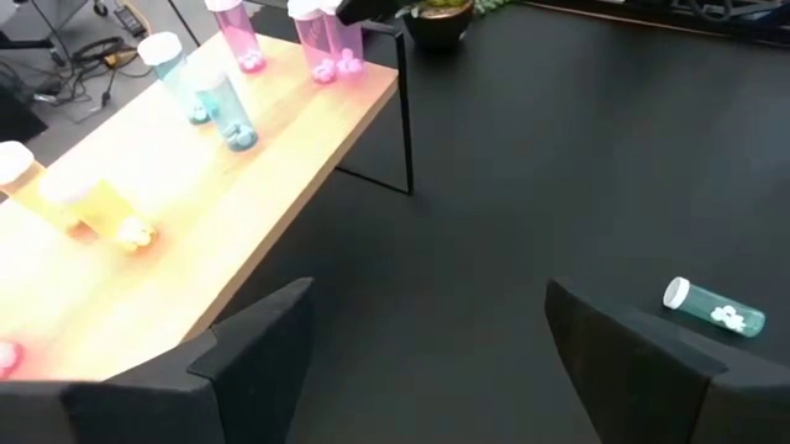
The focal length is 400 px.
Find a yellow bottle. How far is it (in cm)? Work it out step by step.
Location: (80, 191)
Opposite edges: (87, 224), (113, 187)
Apparent size = √((113 - 87)² + (224 - 187)²) = 45 px
Physical size ≈ 2.4 cm
Depth = focal length × physical size / apparent size = 400 × 2.4 / 45 = 21.3 cm
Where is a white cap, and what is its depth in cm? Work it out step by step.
Location: (675, 291)
Opposite edges: (668, 307), (683, 278)
Apparent size = √((683 - 668)² + (307 - 278)²) = 33 px
Physical size ≈ 2.8 cm
Depth = focal length × physical size / apparent size = 400 × 2.8 / 33 = 33.9 cm
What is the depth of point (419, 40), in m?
0.557
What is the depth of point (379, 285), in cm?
37.8
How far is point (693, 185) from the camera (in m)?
0.405
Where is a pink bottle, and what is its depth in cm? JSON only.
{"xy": [256, 61], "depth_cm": 33.5}
